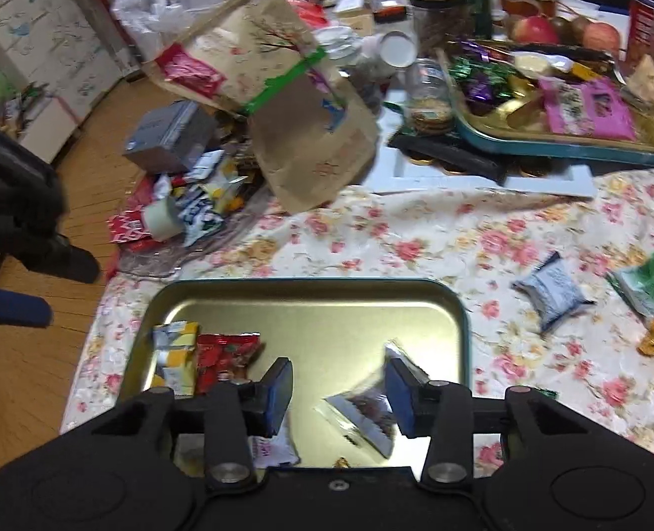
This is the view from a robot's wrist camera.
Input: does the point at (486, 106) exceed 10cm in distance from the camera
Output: Yes
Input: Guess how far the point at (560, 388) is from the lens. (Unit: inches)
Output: 9.3
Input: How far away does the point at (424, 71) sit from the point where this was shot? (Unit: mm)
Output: 405
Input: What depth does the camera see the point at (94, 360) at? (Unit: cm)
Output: 36.4
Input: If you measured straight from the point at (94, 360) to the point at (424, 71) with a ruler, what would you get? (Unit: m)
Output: 0.527
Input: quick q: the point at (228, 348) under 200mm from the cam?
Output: No
